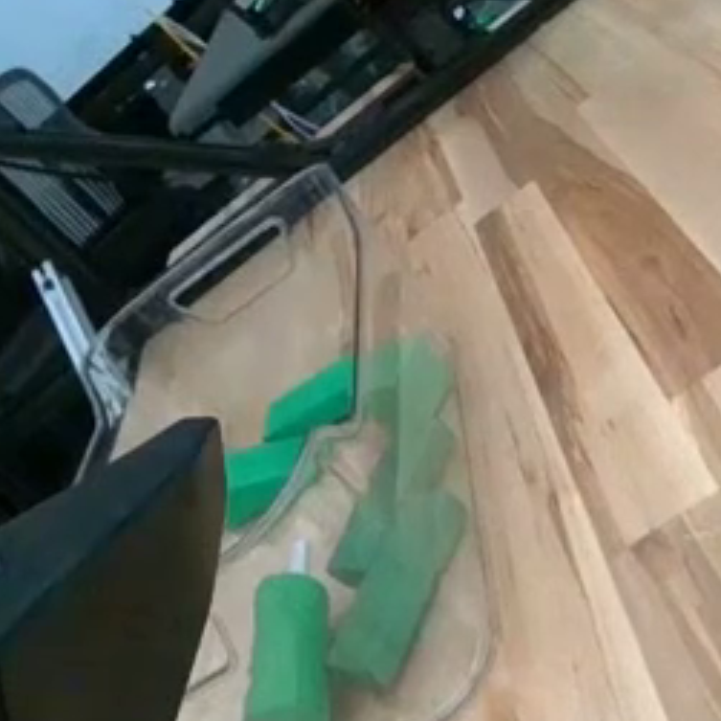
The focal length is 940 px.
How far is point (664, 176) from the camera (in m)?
0.454
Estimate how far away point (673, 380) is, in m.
0.348
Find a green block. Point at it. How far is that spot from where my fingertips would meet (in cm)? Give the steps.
Where the fingertips would meet: at (496, 454), depth: about 10.9 cm
Green block: at (285, 696), depth: about 31.7 cm
Forward = object depth - fingertip depth = 31.7 - 10.9 = 20.8 cm
Right of the fingertips: about -5.1 cm
Down from the fingertips: about 11.8 cm
Distance = sqrt(forward^2 + right^2 + down^2) = sqrt(20.8^2 + (-5.1)^2 + 11.8^2) = 24.5 cm
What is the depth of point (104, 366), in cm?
75.7
